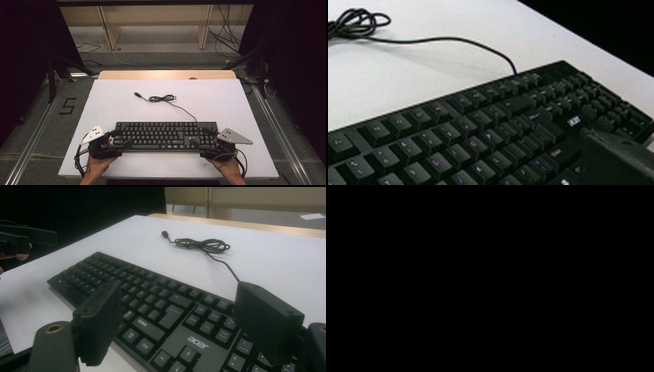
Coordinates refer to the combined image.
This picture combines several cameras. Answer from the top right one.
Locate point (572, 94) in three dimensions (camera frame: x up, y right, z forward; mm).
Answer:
(-3, 80, 380)

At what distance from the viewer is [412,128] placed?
0.238 metres

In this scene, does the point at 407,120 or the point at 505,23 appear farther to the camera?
the point at 505,23

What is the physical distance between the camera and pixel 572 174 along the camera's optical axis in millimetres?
269

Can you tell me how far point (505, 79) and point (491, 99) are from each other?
5.0 centimetres

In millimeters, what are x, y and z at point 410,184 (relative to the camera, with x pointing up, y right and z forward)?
(-53, -46, 198)

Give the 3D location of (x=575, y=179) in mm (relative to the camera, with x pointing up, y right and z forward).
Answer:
(-63, 60, 265)

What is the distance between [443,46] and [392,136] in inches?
8.10

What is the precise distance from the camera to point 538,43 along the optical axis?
0.534 meters

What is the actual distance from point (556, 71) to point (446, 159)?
0.734 feet

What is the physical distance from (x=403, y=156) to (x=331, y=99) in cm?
9.3

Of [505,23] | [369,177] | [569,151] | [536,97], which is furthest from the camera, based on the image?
[505,23]

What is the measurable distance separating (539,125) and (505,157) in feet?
0.210

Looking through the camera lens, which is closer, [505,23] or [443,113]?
[443,113]

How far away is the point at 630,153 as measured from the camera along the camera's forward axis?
93 millimetres

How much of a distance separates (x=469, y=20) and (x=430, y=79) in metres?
0.197

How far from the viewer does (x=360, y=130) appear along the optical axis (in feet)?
0.710

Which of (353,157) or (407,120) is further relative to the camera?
(407,120)

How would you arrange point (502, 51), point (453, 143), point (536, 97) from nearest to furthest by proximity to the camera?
point (453, 143)
point (536, 97)
point (502, 51)

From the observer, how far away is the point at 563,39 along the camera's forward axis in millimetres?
589

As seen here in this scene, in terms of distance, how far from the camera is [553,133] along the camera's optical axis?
0.996ft

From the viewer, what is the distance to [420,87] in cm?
32.4

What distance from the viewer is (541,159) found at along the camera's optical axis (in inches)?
10.52
